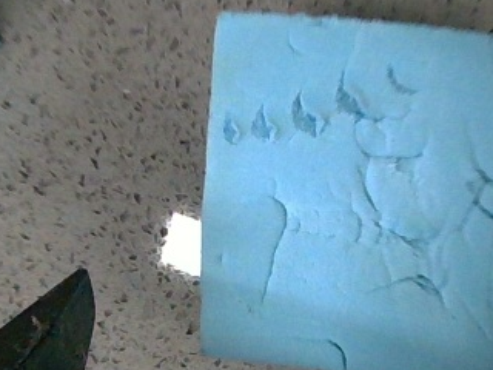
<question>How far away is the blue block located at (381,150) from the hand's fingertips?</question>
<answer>2.4 centimetres</answer>
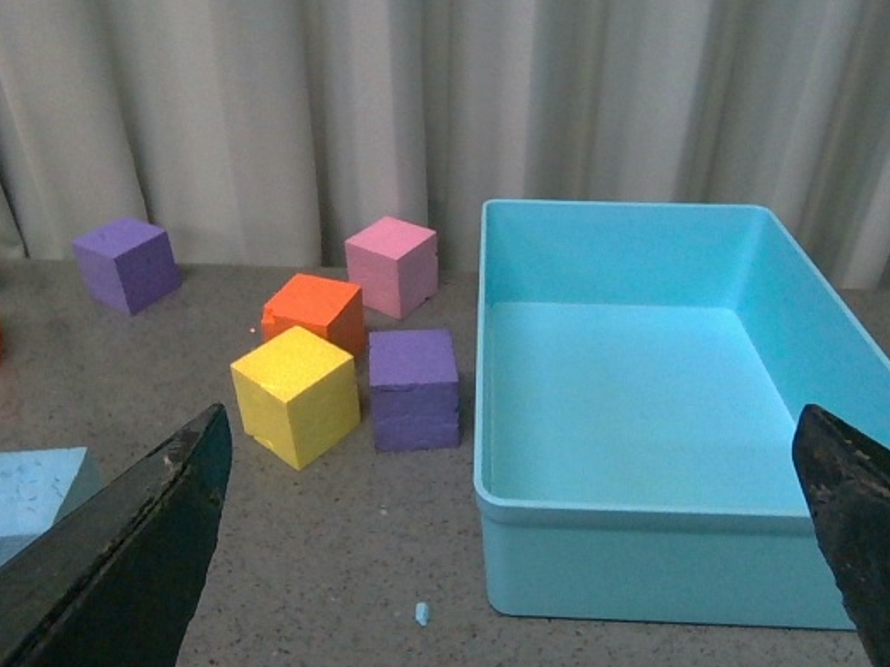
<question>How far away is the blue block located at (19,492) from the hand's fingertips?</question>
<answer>37.3 centimetres</answer>
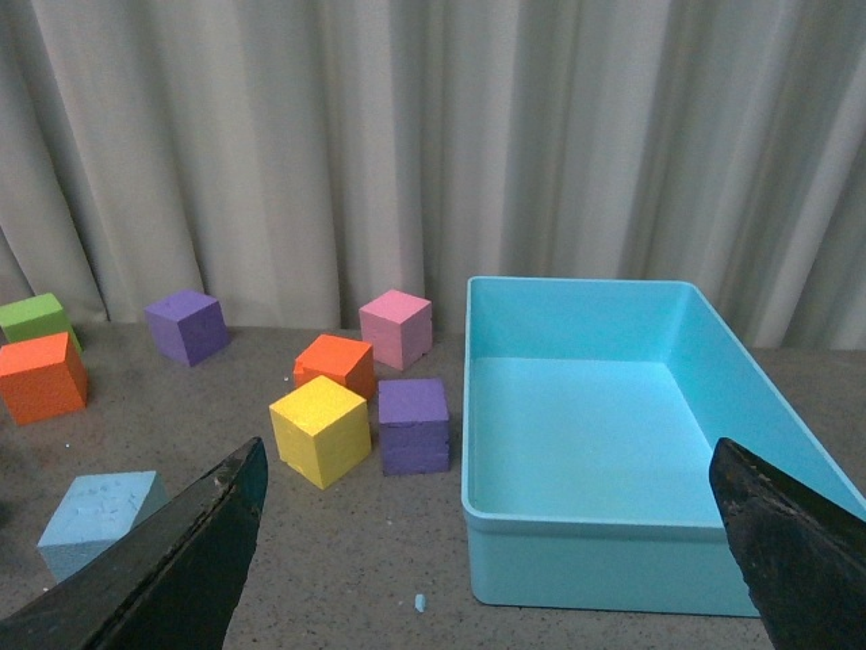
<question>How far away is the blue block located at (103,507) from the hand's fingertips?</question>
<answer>37.1 centimetres</answer>
